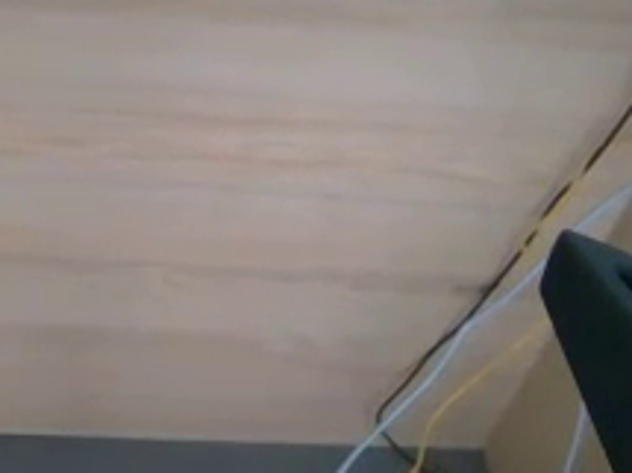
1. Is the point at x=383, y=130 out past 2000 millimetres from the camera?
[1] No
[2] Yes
1
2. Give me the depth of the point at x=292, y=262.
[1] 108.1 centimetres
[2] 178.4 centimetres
1
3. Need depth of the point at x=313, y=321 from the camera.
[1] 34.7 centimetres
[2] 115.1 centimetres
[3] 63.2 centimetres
2
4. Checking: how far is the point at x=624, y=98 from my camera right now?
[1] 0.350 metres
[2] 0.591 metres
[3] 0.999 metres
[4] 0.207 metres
3
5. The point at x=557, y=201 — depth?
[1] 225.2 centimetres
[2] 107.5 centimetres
2
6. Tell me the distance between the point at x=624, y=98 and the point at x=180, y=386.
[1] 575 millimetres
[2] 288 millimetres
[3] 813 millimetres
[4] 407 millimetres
1
